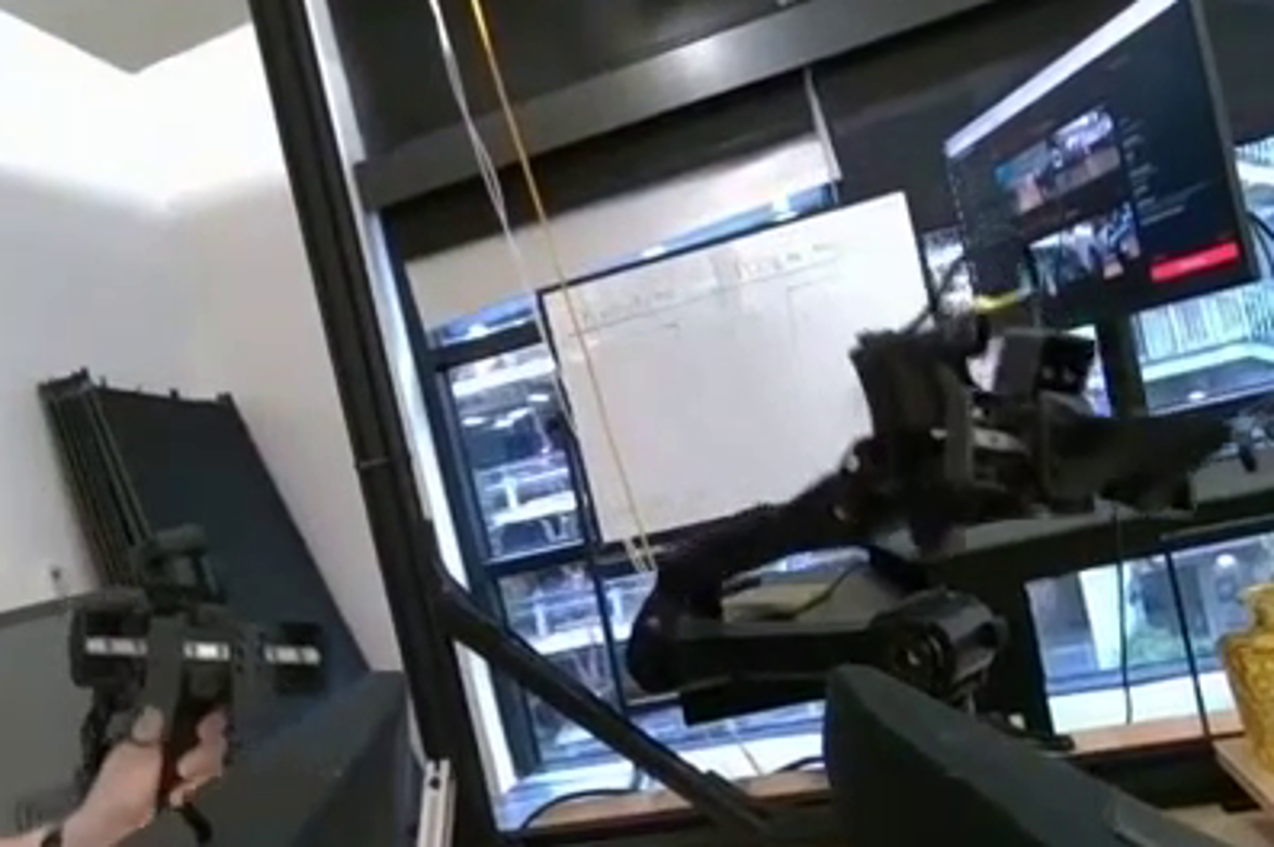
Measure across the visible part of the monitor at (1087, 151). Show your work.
Physical size ≈ 30.8 cm
Edge pixels: (1064, 55), (1126, 314)
Apparent size = sqrt((1126 - 1064)^2 + (314 - 55)^2) = 266 px
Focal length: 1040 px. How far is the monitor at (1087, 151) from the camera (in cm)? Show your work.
Depth = focal length * physical size / apparent size = 1040 * 30.8 / 266 = 120.4 cm
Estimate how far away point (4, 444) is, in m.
2.892
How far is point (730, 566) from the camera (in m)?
0.829
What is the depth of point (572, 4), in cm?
332.1
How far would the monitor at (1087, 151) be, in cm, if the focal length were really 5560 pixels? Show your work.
Depth = focal length * physical size / apparent size = 5560 * 30.8 / 266 = 643.8 cm
